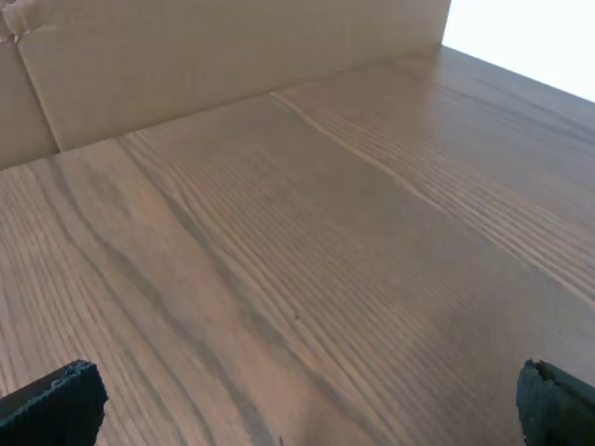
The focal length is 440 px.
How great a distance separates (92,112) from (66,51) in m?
0.065

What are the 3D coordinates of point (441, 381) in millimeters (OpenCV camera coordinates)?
(88, 96, 266)

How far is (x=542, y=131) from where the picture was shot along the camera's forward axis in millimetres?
510

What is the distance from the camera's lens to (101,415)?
98 millimetres

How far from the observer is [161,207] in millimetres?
391

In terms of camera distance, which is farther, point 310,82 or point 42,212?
point 310,82

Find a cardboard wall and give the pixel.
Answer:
(194, 38)

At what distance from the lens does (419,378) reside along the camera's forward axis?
0.267m

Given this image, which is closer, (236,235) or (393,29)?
(236,235)

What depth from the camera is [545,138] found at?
0.499m

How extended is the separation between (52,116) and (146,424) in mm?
336

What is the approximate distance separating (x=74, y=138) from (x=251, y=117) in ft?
0.627

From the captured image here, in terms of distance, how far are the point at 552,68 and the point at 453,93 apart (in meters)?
0.154

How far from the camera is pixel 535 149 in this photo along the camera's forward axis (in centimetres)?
48.0

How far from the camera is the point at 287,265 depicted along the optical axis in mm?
339

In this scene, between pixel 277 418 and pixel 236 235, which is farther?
pixel 236 235

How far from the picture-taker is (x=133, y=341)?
0.286 metres

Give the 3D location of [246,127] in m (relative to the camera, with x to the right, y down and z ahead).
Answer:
(-0.058, -0.108, 0.503)
